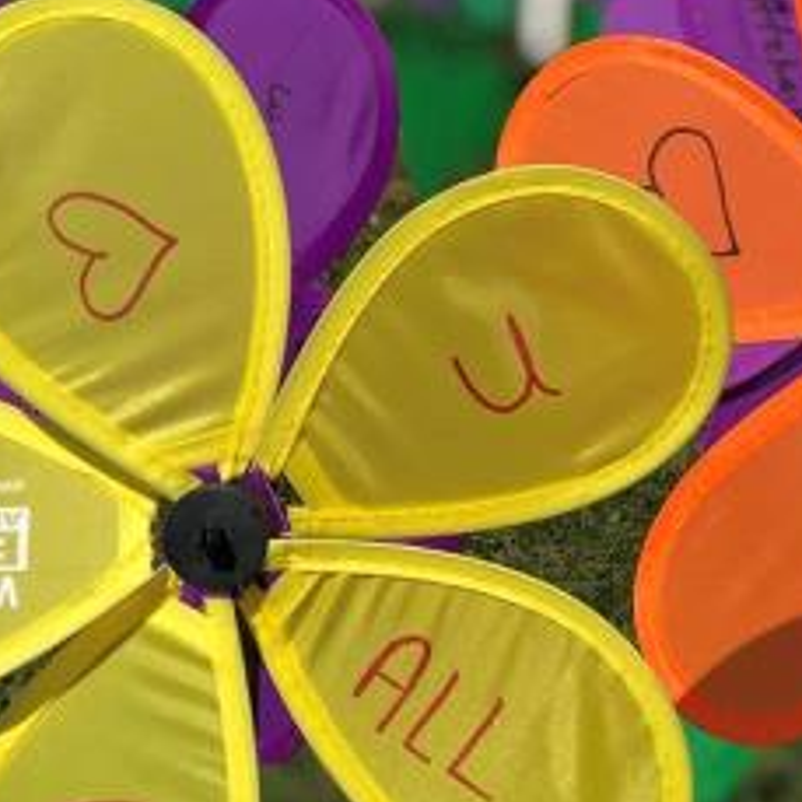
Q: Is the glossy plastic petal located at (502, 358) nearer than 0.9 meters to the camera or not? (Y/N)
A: N
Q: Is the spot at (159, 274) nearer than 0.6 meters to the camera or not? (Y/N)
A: N
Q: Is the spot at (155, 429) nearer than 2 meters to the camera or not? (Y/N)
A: Y
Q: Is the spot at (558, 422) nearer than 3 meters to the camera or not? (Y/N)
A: Y
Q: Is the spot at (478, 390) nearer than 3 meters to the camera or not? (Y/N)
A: Y
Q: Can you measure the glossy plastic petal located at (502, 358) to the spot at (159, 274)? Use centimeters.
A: about 10.0 centimeters
